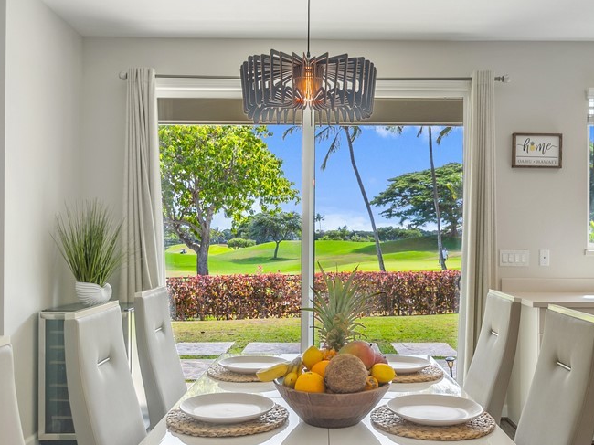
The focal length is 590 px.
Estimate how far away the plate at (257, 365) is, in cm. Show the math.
Opposite edges: (218, 359), (288, 361)
Physical size: about 26.9 cm
Size in the image = sqrt((288 - 218)^2 + (361 - 359)^2) = 70 px
Distance from the camera = focal length * physical size / size in the image = 590 * 26.9 / 70 = 226.7 cm
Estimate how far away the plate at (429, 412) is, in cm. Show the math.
Opposite edges: (388, 408), (483, 408)
Physical size: about 27.1 cm
Size in the image = 483 - 388 = 95 px
Distance from the camera = focal length * physical size / size in the image = 590 * 27.1 / 95 = 168.3 cm
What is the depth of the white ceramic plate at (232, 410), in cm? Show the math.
Opposite edges: (177, 408), (273, 408)
Physical size: about 29.7 cm
Size in the image = 273 - 177 = 96 px
Distance from the camera = focal length * physical size / size in the image = 590 * 29.7 / 96 = 182.5 cm
